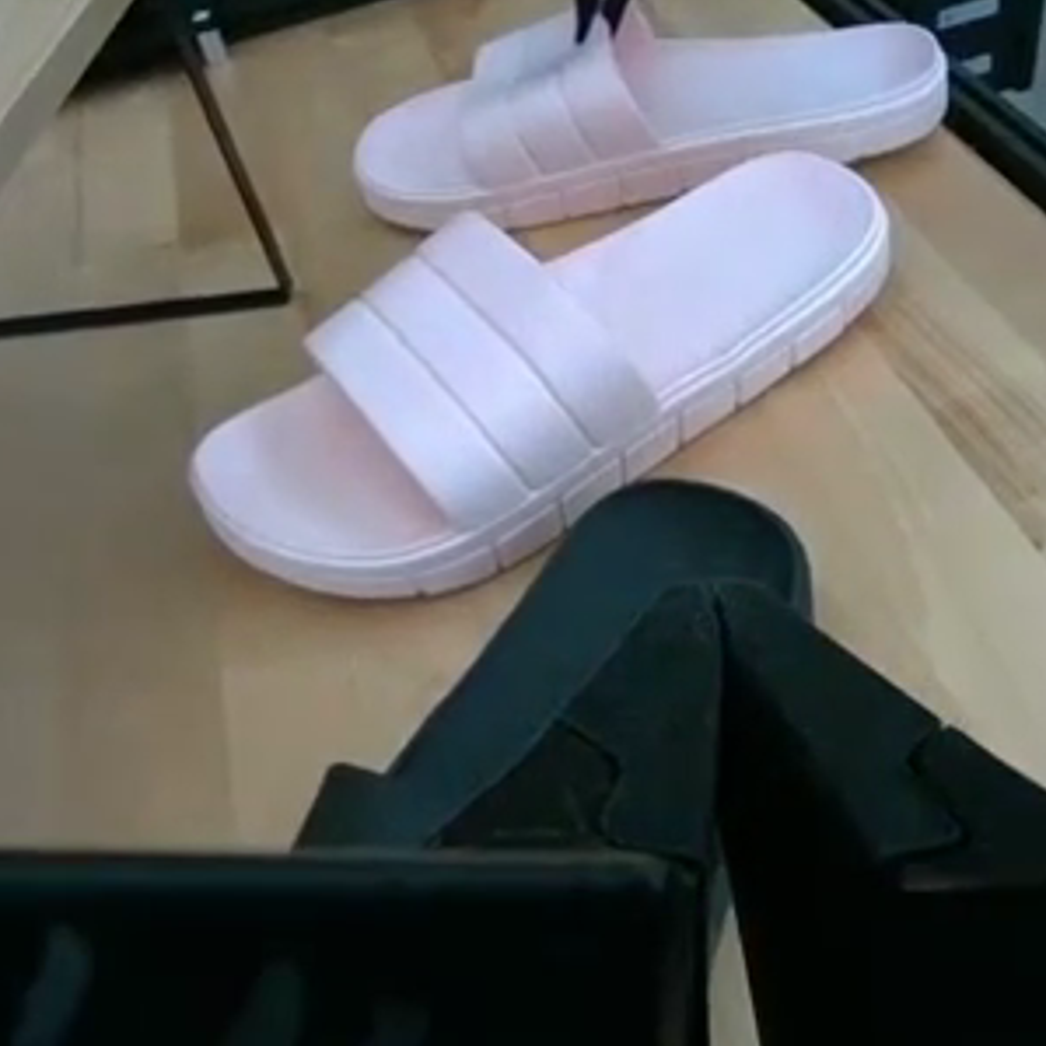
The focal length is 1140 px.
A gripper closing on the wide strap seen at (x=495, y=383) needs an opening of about 6.9 cm.
